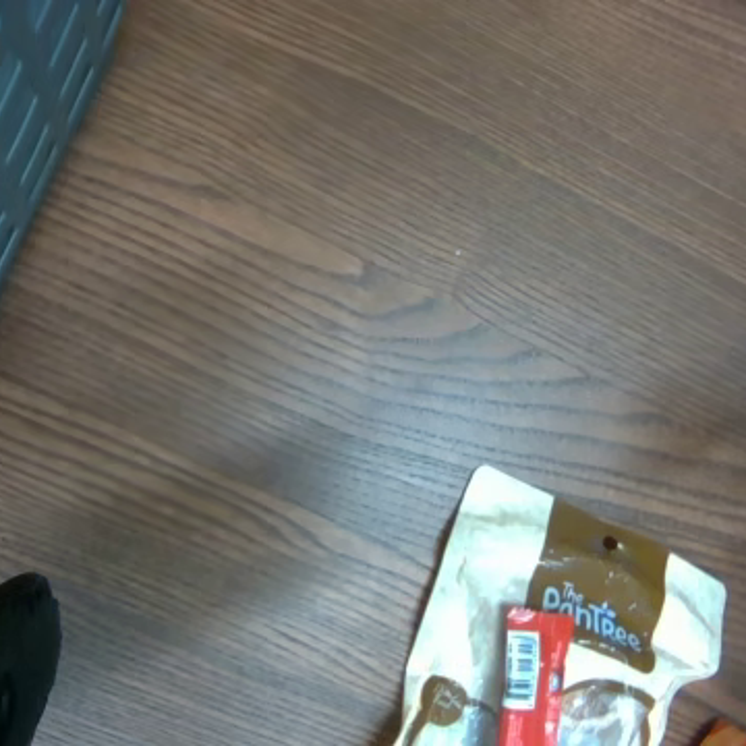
- side-to-side offset of the packet seen at 535,556 from fingertips
- Right by 0.064 metres
- How far must I push the gripper forward so the fingertips line up with the packet seen at 535,556?
- 0.182 metres
